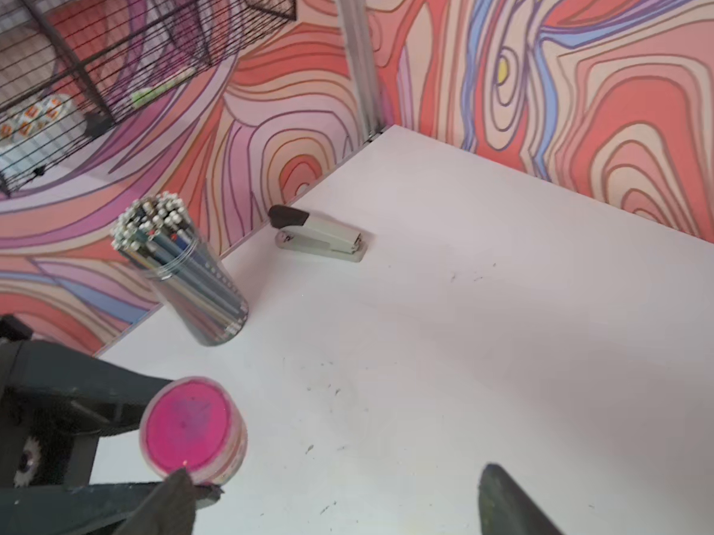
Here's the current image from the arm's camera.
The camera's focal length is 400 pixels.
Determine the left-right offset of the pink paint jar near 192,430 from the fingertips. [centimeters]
Best guess: 5.2 cm left.
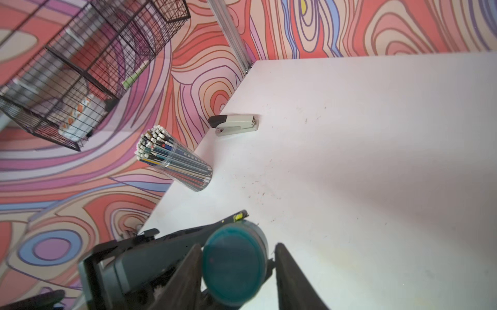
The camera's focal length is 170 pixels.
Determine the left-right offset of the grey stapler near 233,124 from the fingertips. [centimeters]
Best guess: 2.3 cm left.
